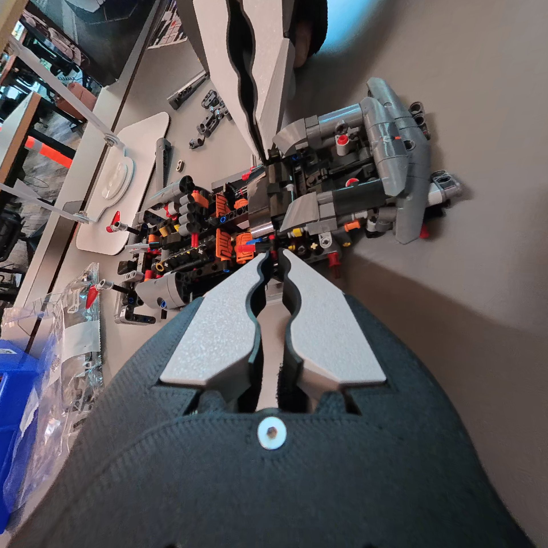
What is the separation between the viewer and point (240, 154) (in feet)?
0.78

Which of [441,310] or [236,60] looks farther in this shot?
[236,60]

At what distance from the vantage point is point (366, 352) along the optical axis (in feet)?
0.23

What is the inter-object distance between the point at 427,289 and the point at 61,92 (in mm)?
465

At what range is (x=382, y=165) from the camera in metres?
0.12

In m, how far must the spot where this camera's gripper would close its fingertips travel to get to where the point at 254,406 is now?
0.11

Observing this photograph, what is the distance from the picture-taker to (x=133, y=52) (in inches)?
19.73

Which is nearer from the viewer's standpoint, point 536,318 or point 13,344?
point 536,318

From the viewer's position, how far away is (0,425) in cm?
26.0

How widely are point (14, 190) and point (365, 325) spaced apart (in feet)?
1.32

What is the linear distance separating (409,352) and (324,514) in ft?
0.16

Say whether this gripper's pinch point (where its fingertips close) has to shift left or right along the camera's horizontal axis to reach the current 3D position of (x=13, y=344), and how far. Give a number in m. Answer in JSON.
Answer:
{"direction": "left", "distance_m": 0.473}

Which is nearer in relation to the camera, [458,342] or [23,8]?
[458,342]

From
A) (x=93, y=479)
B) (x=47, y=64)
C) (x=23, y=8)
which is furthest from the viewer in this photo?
(x=47, y=64)

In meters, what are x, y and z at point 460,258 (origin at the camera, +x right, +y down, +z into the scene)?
(0.101, -0.008, 0.124)

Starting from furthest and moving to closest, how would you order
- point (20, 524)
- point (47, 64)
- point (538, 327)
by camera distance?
point (47, 64) → point (20, 524) → point (538, 327)

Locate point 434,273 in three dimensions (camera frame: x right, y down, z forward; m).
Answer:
(0.090, 0.000, 0.128)

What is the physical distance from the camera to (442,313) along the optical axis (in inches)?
4.82

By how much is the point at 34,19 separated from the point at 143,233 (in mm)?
547

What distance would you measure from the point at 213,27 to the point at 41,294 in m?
0.51

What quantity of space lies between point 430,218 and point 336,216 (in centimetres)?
5.9

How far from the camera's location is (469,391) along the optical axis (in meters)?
0.11

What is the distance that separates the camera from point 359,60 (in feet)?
0.63

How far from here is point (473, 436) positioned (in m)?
0.10

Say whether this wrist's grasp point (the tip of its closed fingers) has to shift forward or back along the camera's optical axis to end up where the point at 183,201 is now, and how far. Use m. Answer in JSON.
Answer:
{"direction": "forward", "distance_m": 0.022}

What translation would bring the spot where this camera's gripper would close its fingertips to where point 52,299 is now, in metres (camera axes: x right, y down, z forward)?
(-0.304, 0.050, 0.163)

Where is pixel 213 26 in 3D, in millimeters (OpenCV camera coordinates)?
(-39, -158, 146)
